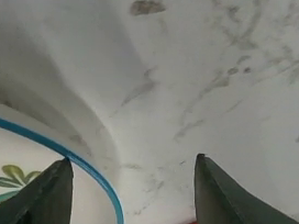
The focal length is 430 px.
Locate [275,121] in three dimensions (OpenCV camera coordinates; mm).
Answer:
(54, 4, 188)

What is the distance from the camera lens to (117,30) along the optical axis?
0.134 m

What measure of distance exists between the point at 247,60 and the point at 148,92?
0.123 ft

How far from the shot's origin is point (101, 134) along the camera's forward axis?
0.175 metres

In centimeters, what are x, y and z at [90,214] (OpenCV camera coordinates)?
(-2.9, 5.0, 20.8)

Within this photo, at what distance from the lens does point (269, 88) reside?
0.169 m

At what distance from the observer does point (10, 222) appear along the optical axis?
86 millimetres

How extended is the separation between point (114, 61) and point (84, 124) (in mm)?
35

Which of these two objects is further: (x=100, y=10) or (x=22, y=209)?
(x=100, y=10)

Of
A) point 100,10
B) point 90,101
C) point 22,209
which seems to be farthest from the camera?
point 90,101

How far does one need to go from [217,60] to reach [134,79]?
1.19 inches

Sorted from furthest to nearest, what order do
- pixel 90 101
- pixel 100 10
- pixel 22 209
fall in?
pixel 90 101 > pixel 100 10 > pixel 22 209

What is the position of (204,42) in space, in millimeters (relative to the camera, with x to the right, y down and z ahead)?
(18, -23, 145)

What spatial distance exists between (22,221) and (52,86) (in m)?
0.070

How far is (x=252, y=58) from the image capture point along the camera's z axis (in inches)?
6.09

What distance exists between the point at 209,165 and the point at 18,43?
0.069 m

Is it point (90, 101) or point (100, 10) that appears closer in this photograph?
point (100, 10)

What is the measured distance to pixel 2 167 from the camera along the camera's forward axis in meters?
0.174

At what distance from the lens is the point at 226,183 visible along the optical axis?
0.114 m

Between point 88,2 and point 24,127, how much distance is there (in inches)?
1.88

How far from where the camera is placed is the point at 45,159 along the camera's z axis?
173mm

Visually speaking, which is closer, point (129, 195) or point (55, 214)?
point (55, 214)

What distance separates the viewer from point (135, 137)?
0.595 feet
